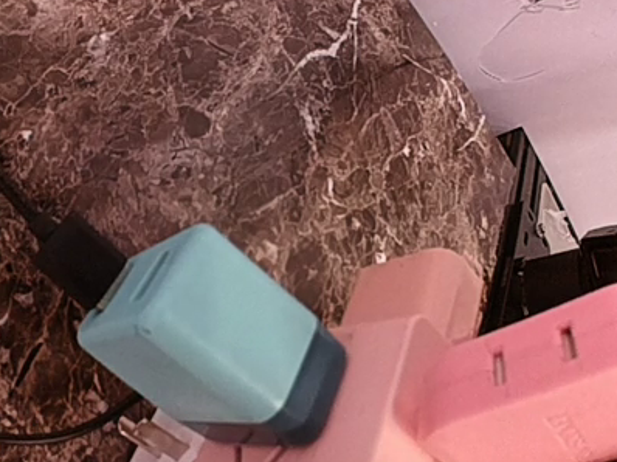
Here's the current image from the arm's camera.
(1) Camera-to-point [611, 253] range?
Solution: I'd say 33.0 cm.
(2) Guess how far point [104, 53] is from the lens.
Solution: Approximately 20.7 cm.
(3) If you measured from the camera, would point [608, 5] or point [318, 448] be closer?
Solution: Point [318, 448] is closest.
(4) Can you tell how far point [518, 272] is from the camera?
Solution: It's about 41.2 cm away.
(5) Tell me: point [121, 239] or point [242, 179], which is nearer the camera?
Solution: Point [121, 239] is closer.
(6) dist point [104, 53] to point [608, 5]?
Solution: Roughly 46.7 cm in a straight line.
